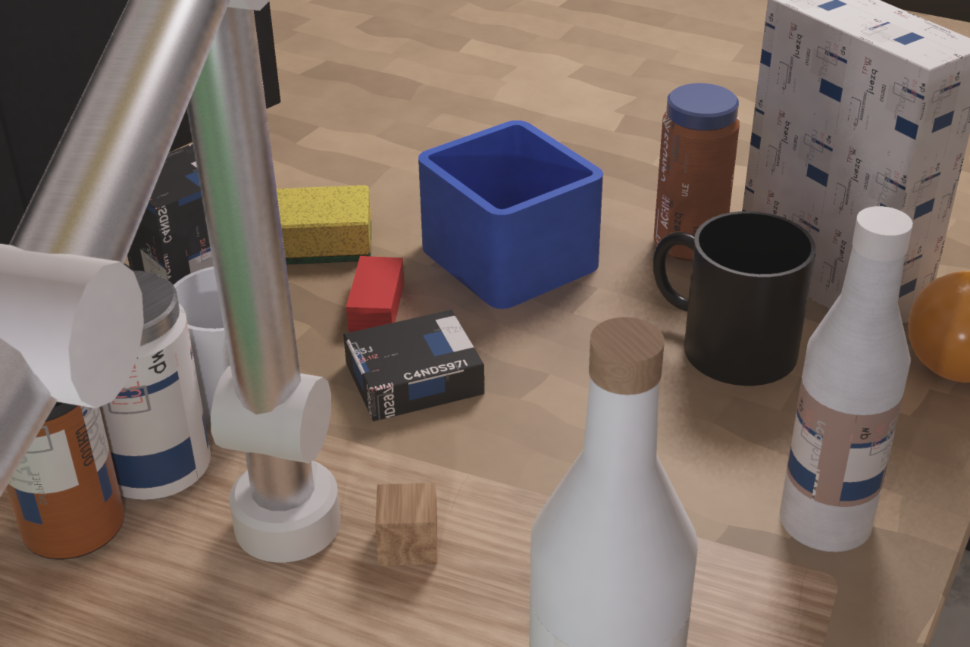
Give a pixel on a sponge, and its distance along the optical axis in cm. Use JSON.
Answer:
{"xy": [325, 223], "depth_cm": 110.4}

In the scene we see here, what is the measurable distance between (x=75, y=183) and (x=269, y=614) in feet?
1.288

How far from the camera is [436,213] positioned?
3.584 feet

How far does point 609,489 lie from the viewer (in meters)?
0.569

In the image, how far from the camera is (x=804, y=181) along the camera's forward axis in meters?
1.035

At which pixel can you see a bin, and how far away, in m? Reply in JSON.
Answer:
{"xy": [519, 234], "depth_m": 1.036}

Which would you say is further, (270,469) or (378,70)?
(378,70)

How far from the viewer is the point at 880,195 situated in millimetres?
974

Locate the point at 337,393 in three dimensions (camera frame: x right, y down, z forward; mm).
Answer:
(-109, 52, 988)

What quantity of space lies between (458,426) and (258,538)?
18.2 centimetres

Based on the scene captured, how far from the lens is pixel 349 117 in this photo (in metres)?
1.333

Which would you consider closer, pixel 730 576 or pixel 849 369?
pixel 849 369

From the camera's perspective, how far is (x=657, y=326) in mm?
1050

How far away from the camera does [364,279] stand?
106.4cm

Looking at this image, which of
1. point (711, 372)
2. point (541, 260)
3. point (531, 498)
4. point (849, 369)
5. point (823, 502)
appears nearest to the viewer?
point (849, 369)

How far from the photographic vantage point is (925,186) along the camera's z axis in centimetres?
96.6

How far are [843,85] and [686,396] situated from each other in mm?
251

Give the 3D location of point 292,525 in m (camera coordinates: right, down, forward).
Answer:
(-0.120, 0.126, 0.833)

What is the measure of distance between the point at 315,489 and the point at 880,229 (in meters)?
0.382
